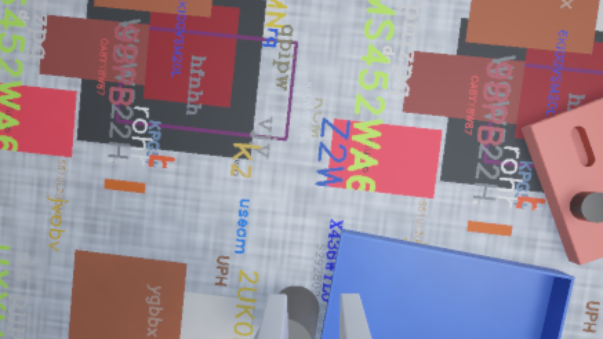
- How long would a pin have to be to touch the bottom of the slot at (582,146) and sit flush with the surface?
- Approximately 0.8 cm
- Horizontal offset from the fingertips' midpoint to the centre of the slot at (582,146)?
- Approximately 17.0 cm
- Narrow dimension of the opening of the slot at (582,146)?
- Approximately 0.9 cm
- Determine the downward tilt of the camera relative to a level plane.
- Approximately 85°
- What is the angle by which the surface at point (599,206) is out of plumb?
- Approximately 90°
